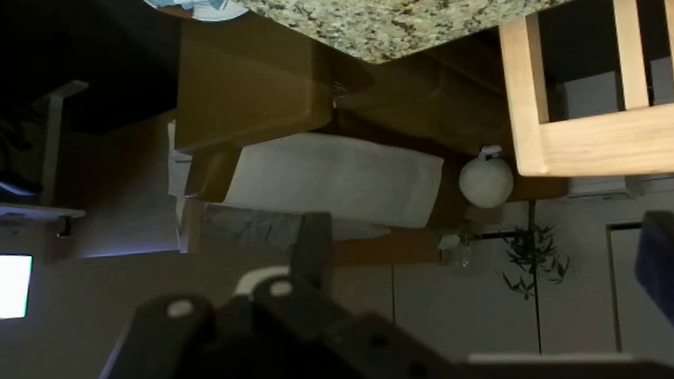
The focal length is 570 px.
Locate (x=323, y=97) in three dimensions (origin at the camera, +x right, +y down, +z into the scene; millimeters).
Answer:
(-34, -252, 1547)

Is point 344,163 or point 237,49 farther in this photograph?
point 344,163

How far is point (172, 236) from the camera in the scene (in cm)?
253.1

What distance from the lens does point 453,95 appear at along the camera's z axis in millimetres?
2086

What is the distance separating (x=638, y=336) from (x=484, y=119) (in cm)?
159.0

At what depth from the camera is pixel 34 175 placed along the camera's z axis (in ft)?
10.023

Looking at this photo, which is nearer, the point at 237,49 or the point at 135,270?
the point at 237,49

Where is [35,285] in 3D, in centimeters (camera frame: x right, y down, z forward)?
(-161.1, 51.2, 320.5)

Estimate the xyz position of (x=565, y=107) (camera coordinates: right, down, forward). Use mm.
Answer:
(1118, -404, 2690)

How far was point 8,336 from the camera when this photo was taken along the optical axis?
3.088 meters

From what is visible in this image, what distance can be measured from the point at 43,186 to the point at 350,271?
1.992 metres

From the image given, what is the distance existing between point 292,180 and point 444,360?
206.0 centimetres

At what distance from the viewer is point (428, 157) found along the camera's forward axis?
2534mm

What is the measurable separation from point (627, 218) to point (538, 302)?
2.281 feet

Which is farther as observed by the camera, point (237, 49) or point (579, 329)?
point (579, 329)

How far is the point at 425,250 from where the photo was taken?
3521 millimetres

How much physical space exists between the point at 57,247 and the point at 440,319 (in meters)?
2.242

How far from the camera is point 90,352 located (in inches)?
131.31

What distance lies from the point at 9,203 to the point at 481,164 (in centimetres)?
225.1

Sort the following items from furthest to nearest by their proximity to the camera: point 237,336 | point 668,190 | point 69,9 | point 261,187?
point 668,190
point 69,9
point 261,187
point 237,336

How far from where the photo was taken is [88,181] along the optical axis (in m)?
3.021

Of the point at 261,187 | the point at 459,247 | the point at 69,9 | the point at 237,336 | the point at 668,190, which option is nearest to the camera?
the point at 237,336

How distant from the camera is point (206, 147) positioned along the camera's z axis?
5.917 feet
